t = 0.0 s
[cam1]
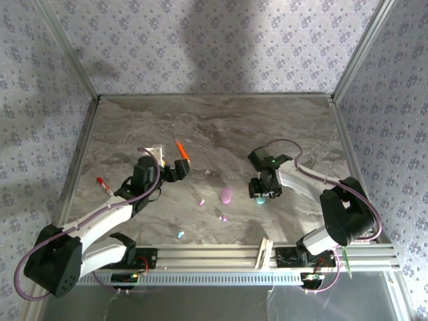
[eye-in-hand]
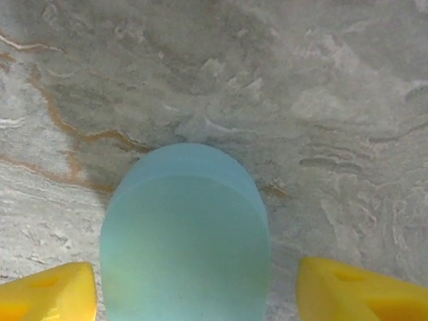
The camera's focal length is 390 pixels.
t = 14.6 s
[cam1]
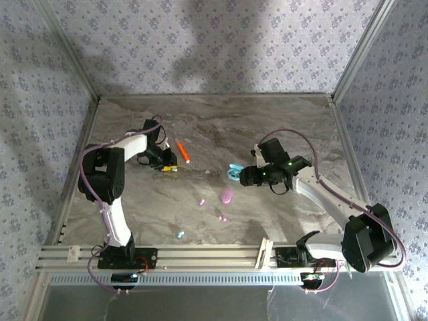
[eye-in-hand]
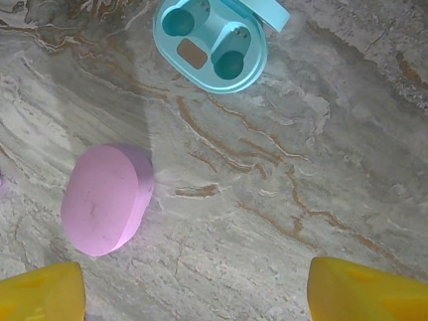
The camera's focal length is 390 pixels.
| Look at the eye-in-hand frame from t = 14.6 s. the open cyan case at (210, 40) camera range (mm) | 175 |
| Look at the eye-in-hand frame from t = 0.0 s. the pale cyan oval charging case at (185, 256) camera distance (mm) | 82 |
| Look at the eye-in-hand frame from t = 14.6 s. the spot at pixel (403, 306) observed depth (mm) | 75 |
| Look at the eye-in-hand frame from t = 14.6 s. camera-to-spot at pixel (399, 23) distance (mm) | 166 |
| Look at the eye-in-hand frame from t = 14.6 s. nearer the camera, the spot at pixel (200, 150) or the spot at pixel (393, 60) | spot at pixel (393, 60) |
